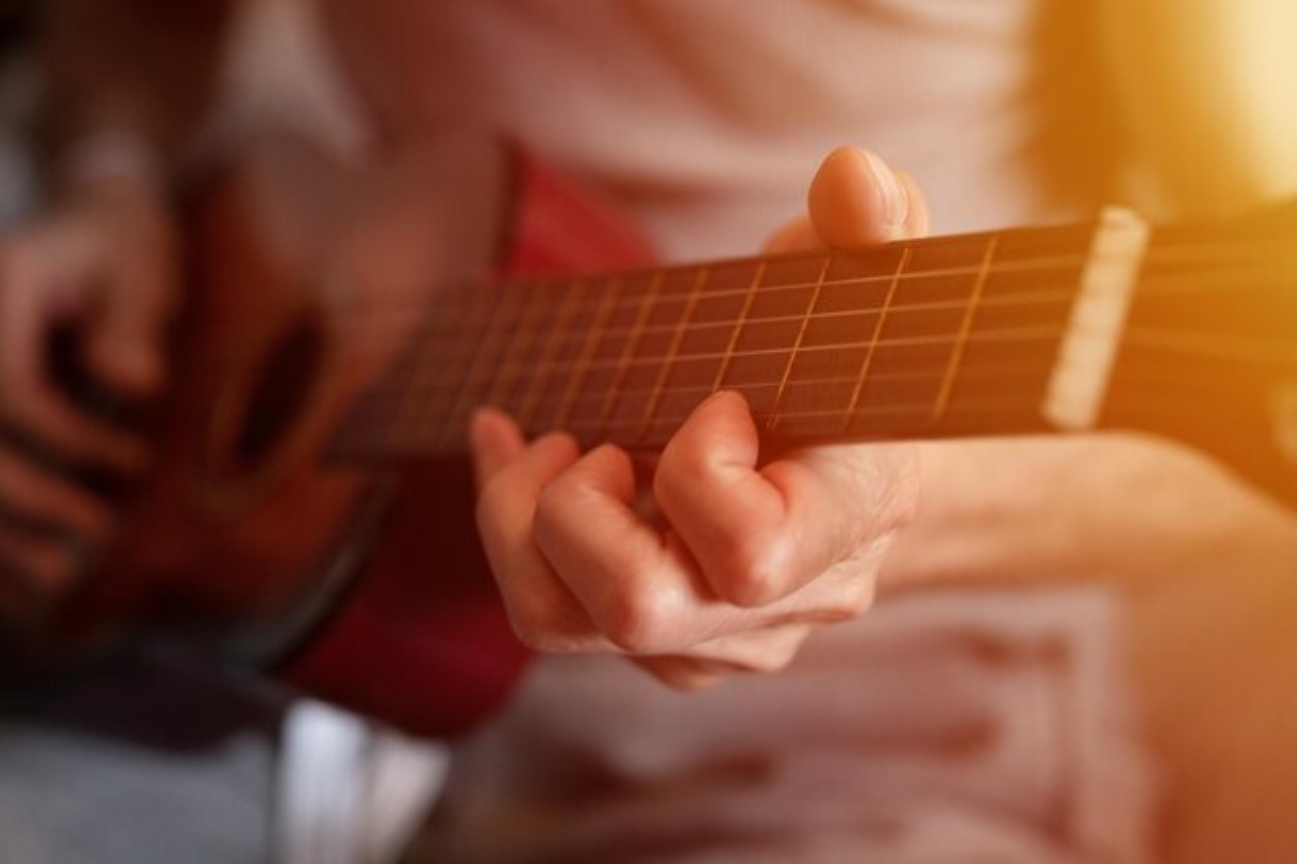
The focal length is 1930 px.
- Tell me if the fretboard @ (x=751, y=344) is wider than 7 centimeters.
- no
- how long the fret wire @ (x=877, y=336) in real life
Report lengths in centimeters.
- 5 centimeters
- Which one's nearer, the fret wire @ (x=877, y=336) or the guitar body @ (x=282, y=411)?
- the fret wire
